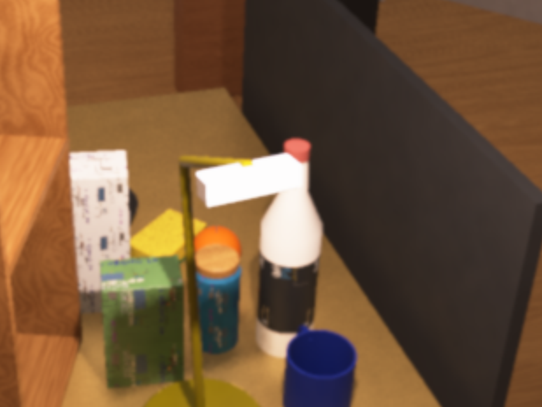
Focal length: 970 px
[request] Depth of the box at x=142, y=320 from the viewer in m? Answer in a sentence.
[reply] In camera coordinates, the box at x=142, y=320 has a depth of 1.17 meters.
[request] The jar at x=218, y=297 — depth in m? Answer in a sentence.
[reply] The image puts the jar at x=218, y=297 at a depth of 1.23 meters.
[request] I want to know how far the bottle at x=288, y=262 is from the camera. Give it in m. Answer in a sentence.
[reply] The range from the camera to the bottle at x=288, y=262 is 1.20 meters.
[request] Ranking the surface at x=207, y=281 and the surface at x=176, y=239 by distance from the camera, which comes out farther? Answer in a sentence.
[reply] Checking the surface at x=207, y=281 against the surface at x=176, y=239, the farther from the camera turns out to be the surface at x=176, y=239.
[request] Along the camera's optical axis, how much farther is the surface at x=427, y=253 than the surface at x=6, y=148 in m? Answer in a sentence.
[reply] Measured from the camera, the surface at x=427, y=253 sits behind the surface at x=6, y=148 by 0.20 meters.
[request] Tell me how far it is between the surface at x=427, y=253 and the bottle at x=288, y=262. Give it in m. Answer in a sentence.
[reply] The bottle at x=288, y=262 lies at a distance from the surface at x=427, y=253 of about 0.20 meters.
